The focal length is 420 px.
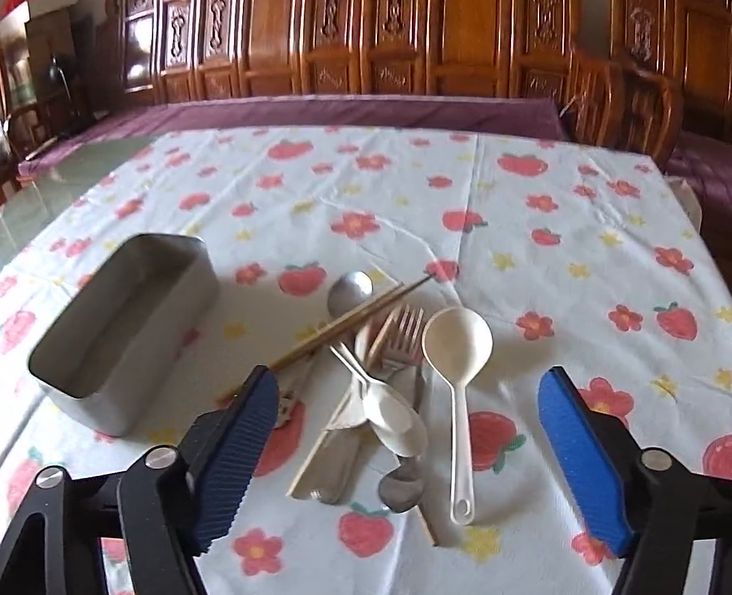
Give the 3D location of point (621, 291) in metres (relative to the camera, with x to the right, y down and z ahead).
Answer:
(0.255, -0.003, 0.368)

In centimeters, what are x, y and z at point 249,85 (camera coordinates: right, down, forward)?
(-45.2, -77.2, 138.8)

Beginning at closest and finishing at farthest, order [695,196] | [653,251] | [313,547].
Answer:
1. [313,547]
2. [653,251]
3. [695,196]

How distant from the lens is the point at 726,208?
624 millimetres

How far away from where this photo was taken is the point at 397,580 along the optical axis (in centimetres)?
21.2

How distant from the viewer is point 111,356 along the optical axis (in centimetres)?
36.1

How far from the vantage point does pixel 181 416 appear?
1.021 feet

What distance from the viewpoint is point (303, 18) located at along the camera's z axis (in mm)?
1208

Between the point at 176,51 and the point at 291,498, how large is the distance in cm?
176.8

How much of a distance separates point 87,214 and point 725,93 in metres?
1.719

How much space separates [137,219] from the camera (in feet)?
1.824

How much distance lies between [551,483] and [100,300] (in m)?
0.444

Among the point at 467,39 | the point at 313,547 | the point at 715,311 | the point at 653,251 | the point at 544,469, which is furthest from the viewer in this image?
the point at 467,39

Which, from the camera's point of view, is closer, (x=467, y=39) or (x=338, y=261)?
(x=338, y=261)

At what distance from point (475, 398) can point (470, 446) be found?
0.188 ft

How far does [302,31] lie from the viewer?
123.1cm

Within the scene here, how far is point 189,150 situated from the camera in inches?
29.07

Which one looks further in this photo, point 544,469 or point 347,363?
point 347,363

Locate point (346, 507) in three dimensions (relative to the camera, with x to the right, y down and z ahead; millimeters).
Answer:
(-15, 137, 253)

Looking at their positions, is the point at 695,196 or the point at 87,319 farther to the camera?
the point at 695,196

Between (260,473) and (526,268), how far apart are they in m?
0.315

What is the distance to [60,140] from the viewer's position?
136.3 centimetres

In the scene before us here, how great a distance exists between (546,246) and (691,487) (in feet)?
1.342
